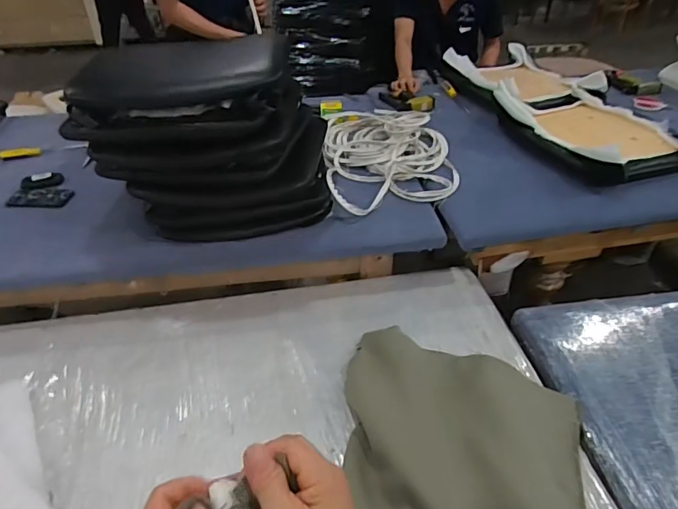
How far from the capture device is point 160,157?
0.997 meters

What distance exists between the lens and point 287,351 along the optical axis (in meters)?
1.047

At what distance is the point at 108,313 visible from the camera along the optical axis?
112.3 centimetres

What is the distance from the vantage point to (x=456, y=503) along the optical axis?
73.7 centimetres

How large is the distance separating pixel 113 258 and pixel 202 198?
1.035 ft

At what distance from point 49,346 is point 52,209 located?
380 mm

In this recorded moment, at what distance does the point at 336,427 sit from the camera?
889 mm

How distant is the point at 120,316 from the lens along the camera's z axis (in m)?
1.121

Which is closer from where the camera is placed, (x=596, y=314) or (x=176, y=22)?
(x=596, y=314)

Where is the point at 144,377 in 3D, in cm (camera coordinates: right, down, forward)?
(-40.4, 25.4, 99.6)

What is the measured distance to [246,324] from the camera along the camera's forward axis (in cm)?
110.6

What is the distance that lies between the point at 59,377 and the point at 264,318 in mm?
436

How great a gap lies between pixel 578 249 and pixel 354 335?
0.625 metres

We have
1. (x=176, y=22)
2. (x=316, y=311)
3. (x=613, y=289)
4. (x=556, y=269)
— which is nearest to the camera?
(x=316, y=311)

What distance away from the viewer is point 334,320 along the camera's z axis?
1098 millimetres

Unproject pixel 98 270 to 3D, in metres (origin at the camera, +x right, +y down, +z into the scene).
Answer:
(-0.590, 0.039, 1.175)

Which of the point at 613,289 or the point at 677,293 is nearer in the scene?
the point at 677,293

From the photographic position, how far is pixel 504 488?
2.436 feet

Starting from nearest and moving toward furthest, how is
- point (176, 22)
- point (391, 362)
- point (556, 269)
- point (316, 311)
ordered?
point (391, 362) < point (316, 311) < point (556, 269) < point (176, 22)

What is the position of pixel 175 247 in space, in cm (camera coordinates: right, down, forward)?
(-40.8, -1.6, 119.4)

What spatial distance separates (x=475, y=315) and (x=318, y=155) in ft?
1.693

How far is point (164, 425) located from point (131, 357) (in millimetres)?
198

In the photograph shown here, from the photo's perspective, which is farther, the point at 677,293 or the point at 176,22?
the point at 176,22
